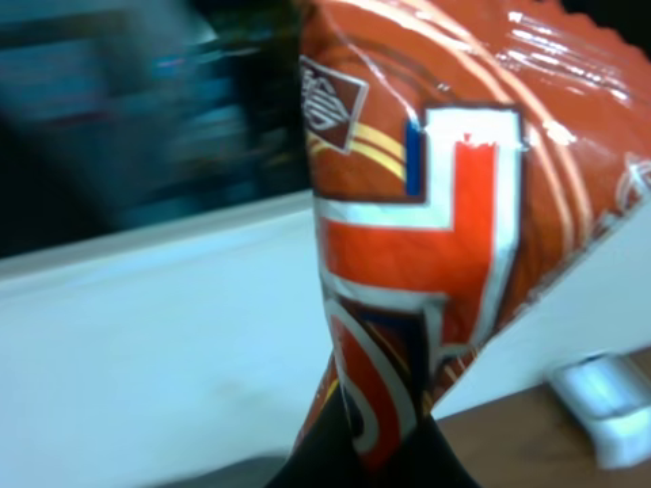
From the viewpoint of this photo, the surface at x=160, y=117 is 552 mm away.
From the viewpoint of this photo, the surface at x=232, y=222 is 520 mm away.
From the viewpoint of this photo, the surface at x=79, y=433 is 549 mm away.
